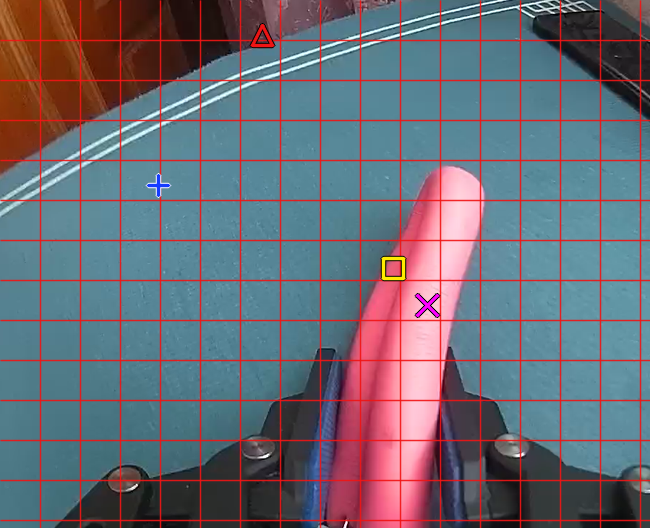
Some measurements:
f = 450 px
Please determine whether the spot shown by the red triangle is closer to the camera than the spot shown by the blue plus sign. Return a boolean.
false
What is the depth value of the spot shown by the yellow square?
12.1 cm
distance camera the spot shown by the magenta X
10.3 cm
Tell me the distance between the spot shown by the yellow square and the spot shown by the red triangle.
45.7 cm
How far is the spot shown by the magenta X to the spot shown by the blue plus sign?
15.2 cm
